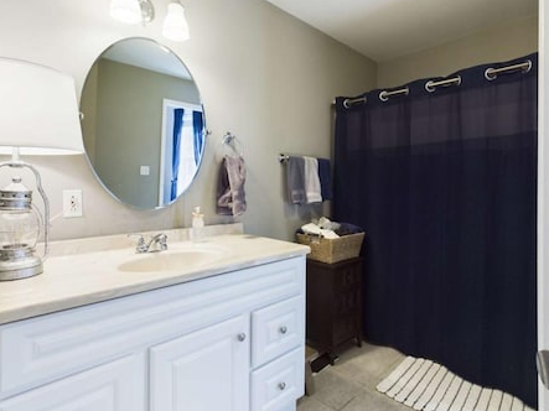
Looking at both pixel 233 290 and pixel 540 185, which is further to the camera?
pixel 233 290

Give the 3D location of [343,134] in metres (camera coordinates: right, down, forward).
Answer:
(0.55, -0.58, 2.46)

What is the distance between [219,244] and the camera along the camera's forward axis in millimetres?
1588

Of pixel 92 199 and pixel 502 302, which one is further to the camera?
pixel 502 302

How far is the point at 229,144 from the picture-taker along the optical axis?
185 centimetres

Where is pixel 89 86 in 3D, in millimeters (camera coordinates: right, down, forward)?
(-817, -532, 1336)

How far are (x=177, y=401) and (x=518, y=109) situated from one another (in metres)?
2.12

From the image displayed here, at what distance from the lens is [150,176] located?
1548mm

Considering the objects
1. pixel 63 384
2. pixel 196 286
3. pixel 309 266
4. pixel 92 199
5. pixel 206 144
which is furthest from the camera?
pixel 309 266

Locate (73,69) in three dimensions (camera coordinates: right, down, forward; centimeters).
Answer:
(-86, -58, 128)

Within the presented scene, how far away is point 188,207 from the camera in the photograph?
171 centimetres

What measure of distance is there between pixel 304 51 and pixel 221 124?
0.97 metres

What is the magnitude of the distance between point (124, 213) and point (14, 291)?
2.08ft

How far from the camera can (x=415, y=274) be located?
2.14 m

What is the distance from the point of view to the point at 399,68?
2814mm

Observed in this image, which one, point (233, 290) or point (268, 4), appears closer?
point (233, 290)

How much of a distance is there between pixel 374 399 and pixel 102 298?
1.53 meters

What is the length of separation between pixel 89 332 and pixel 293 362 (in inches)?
37.5

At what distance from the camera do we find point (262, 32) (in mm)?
1970

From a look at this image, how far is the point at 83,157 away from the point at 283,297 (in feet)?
3.53

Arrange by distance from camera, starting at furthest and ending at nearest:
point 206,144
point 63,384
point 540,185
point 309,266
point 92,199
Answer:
point 309,266 → point 206,144 → point 92,199 → point 63,384 → point 540,185

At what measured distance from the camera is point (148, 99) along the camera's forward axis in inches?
59.8

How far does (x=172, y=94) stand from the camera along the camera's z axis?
1584 millimetres
